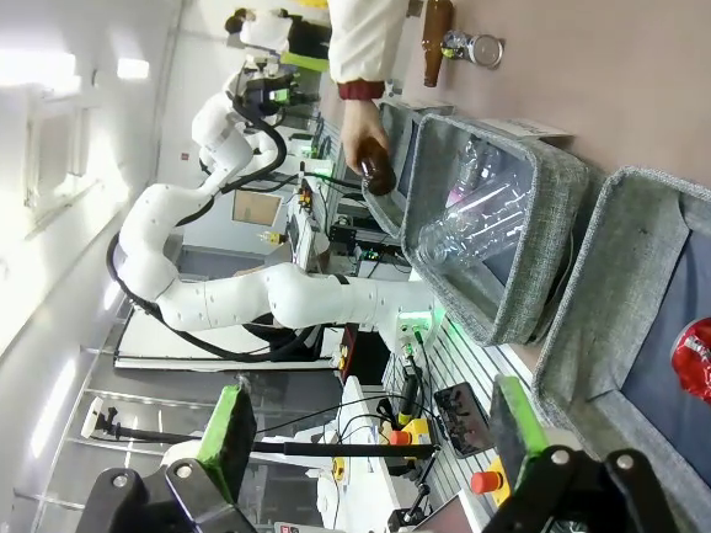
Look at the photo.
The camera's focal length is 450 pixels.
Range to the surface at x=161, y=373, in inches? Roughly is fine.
145 inches
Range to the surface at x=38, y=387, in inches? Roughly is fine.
102 inches
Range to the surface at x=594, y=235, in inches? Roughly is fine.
13 inches
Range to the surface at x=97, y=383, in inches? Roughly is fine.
132 inches
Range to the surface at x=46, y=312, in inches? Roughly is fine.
106 inches
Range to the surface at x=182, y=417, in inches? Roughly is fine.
132 inches
